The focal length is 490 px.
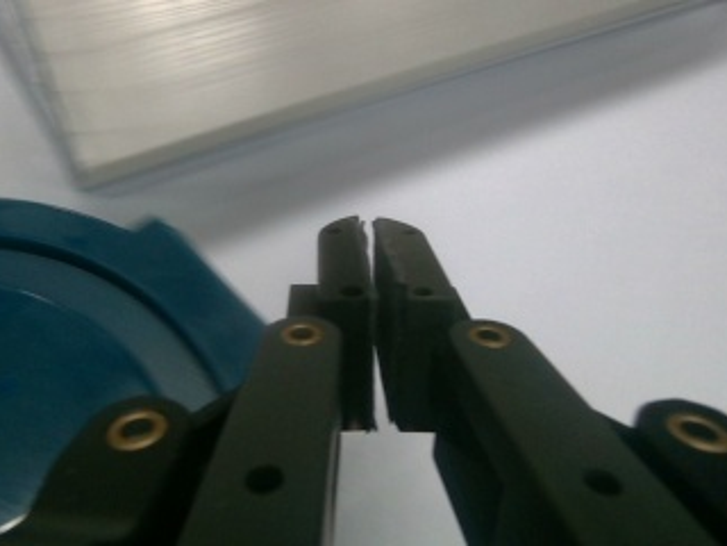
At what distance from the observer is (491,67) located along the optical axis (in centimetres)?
24.1

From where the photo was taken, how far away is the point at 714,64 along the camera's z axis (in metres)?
0.263

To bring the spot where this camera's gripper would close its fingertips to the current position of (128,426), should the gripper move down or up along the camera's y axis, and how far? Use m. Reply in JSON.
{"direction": "down", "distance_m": 0.024}

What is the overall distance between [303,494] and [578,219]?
0.185 meters

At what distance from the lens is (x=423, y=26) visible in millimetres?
232

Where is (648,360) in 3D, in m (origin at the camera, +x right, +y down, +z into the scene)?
(0.099, 0.030, 0.176)

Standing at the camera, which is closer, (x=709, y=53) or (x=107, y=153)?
(x=107, y=153)

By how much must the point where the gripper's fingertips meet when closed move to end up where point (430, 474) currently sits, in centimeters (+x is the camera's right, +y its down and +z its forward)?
(2.2, 6.5, 4.1)

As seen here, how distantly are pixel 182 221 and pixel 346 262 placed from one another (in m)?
0.104

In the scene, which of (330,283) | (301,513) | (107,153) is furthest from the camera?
(107,153)

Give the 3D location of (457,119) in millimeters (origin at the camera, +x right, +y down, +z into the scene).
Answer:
(42, -69, 223)

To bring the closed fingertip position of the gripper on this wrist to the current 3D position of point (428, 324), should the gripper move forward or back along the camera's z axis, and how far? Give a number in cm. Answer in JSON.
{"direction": "back", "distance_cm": 2.2}

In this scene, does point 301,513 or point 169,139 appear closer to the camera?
point 301,513

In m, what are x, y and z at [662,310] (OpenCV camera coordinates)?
(0.110, 0.014, 0.187)

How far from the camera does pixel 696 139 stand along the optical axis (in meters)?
0.234

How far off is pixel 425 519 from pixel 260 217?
0.116 m

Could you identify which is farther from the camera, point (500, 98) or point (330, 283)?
point (500, 98)

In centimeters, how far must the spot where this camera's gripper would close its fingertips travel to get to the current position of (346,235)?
1.0

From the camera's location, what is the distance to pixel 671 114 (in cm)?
24.1

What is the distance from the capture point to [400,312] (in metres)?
0.087

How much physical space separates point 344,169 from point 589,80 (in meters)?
0.136

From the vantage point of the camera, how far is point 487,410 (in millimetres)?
65

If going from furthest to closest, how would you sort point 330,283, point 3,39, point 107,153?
point 3,39 > point 107,153 > point 330,283

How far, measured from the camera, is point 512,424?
61mm

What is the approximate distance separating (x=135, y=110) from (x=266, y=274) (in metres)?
0.086

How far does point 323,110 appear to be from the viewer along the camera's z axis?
0.667 feet

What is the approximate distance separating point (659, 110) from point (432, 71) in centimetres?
11.2
